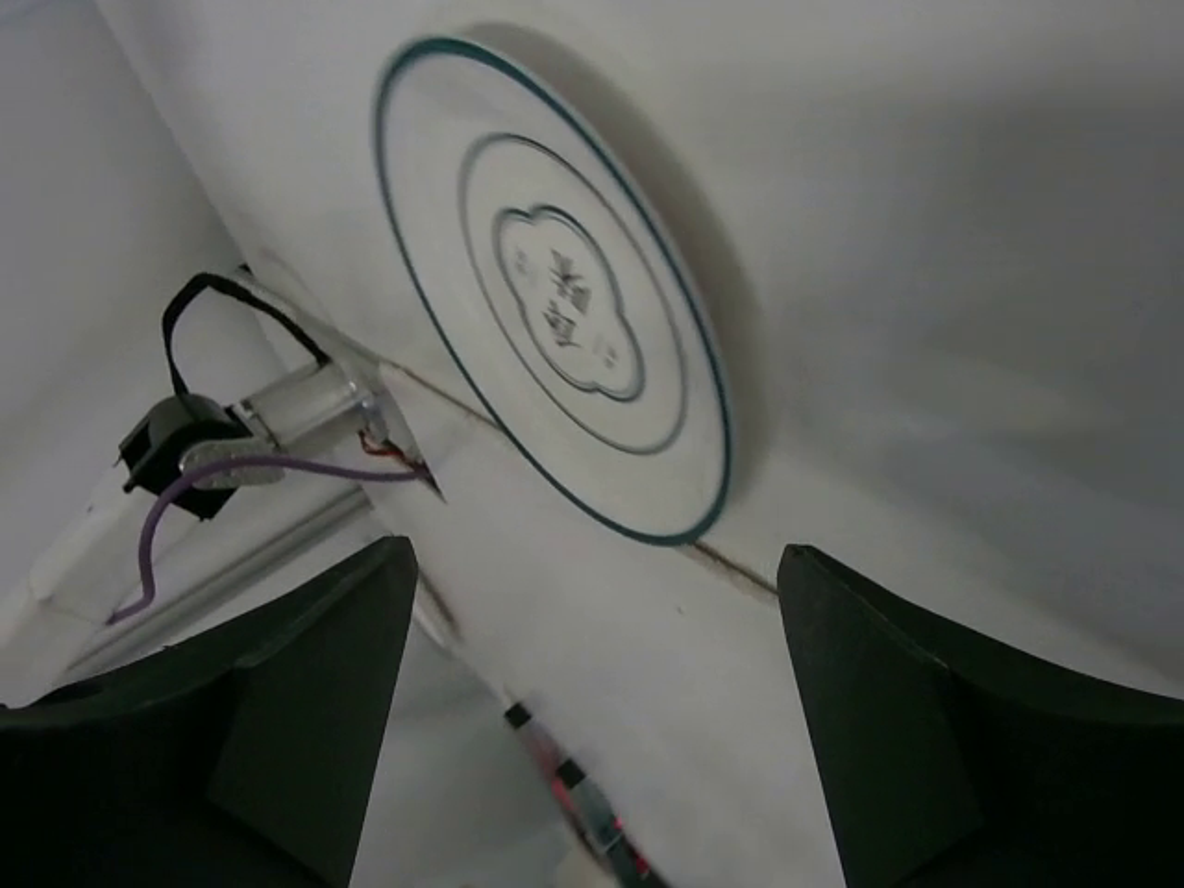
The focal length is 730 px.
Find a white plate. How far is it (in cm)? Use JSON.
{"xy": [552, 282], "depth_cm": 25.0}
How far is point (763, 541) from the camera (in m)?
0.238
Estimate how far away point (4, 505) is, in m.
0.762
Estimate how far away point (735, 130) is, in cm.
15.4
